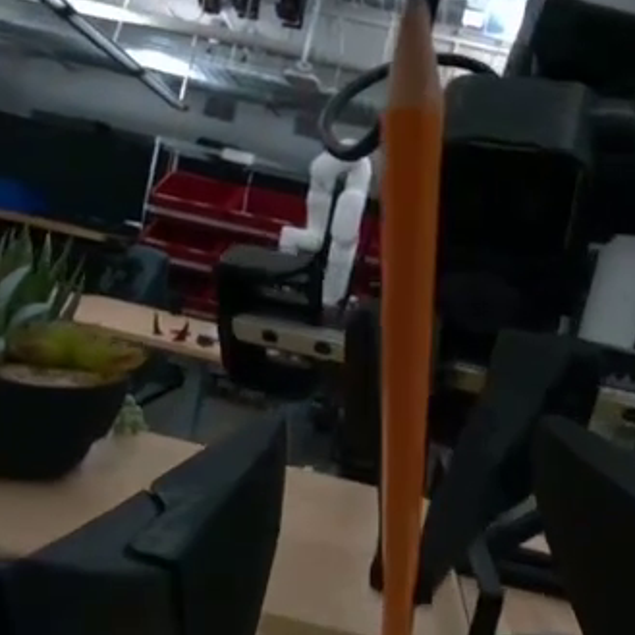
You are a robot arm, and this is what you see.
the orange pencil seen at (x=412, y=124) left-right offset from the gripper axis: 0.3cm to the left
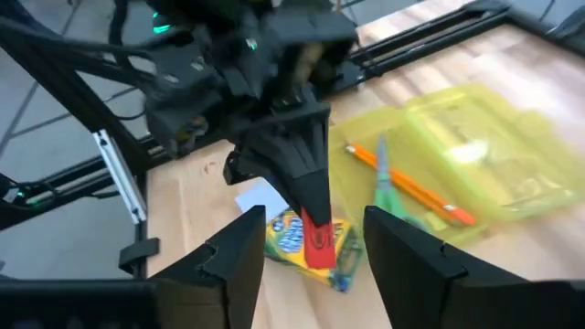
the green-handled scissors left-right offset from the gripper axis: 11.3cm to the right
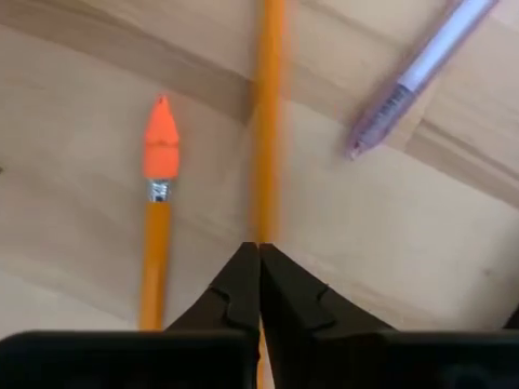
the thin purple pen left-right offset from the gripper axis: 3.8cm to the right
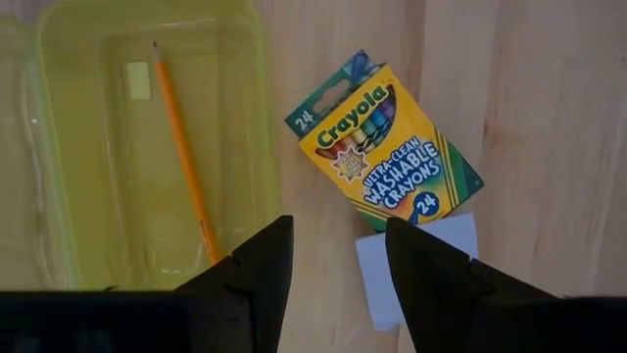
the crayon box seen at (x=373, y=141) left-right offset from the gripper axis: 2.5cm to the right
